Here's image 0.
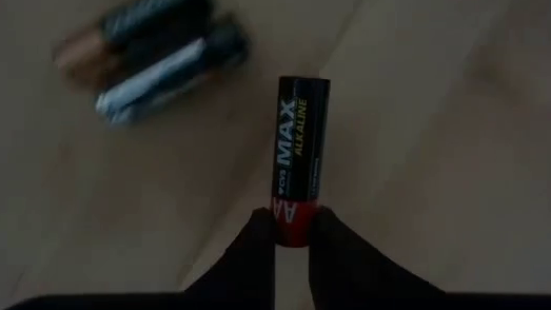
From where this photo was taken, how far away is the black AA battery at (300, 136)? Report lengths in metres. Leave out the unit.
0.096
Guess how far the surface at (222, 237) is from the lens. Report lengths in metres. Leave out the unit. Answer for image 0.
0.127
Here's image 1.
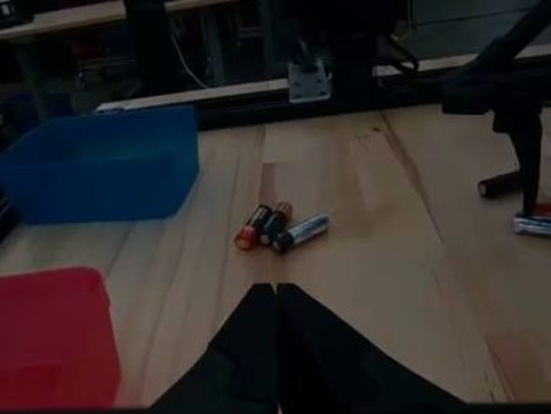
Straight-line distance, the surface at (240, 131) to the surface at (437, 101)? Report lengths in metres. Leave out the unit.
0.244
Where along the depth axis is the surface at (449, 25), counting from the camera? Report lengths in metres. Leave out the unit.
3.741
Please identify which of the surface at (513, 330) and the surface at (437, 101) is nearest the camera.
surface at (513, 330)
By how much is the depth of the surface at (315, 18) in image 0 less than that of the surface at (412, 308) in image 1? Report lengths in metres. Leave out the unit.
0.187
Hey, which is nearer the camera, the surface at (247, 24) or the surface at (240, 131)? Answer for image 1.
surface at (240, 131)
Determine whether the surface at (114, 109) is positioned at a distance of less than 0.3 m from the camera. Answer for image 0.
yep
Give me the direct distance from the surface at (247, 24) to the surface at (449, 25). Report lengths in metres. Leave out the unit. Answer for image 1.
1.608
